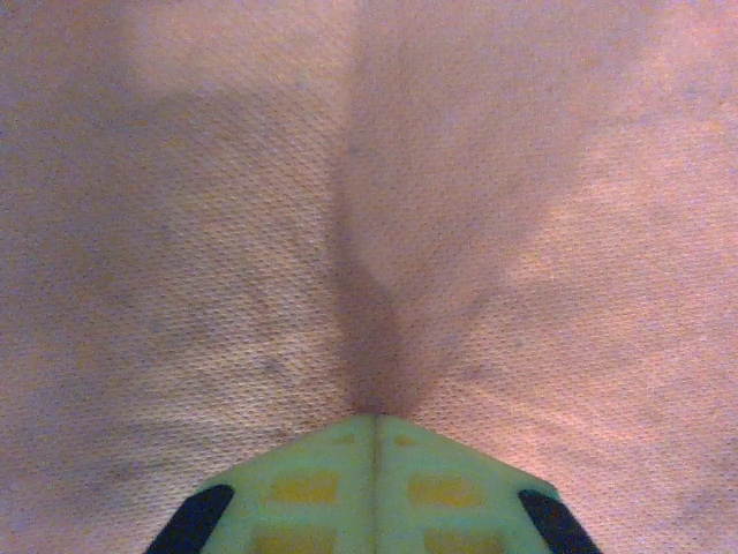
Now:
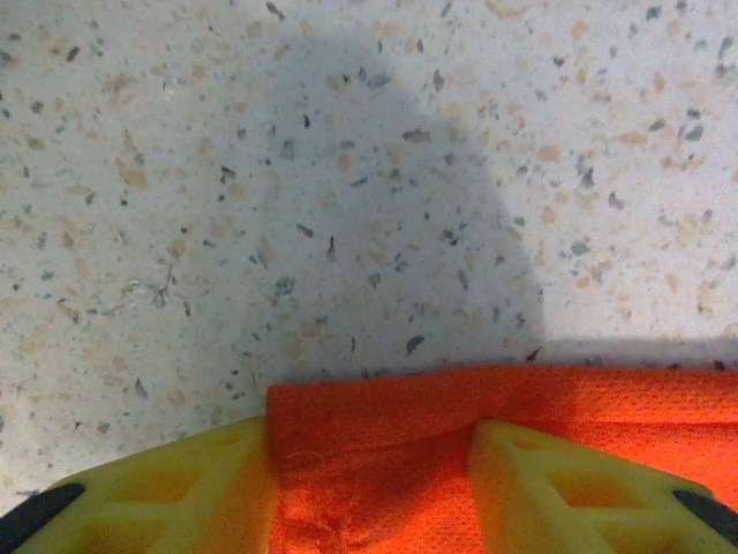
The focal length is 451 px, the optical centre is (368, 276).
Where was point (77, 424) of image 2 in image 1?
out of view
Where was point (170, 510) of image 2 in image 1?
on the gripper
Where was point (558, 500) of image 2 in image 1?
on the gripper
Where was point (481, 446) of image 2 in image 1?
on the gripper
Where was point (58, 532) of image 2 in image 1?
on the gripper
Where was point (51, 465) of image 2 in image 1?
out of view
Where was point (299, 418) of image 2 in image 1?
moved
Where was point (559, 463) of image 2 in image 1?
on the gripper
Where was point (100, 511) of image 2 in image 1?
on the gripper
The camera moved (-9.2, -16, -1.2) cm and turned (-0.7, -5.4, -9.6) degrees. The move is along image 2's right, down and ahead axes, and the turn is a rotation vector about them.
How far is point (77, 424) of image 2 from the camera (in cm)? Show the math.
In image 1: out of view, so can't triangulate
Depth ≈ 9.6 cm
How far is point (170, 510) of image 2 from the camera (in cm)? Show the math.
In image 1: it moves with the camera, so can't triangulate
Depth ≈ 5.9 cm
